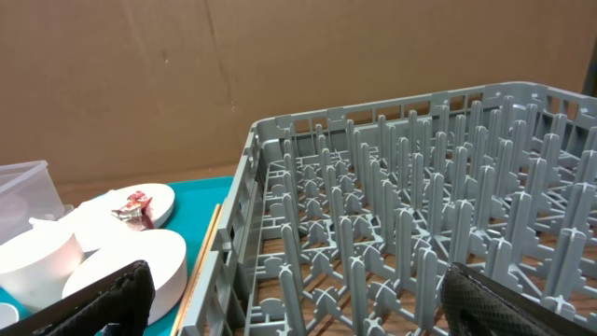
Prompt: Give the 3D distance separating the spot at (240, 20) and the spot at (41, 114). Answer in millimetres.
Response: 466

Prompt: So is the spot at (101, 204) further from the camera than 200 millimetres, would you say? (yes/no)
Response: yes

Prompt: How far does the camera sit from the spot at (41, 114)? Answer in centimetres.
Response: 62.4

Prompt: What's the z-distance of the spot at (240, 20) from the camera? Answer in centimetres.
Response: 53.1

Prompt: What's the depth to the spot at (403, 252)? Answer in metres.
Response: 0.275

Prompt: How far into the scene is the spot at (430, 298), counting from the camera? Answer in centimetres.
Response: 23.4

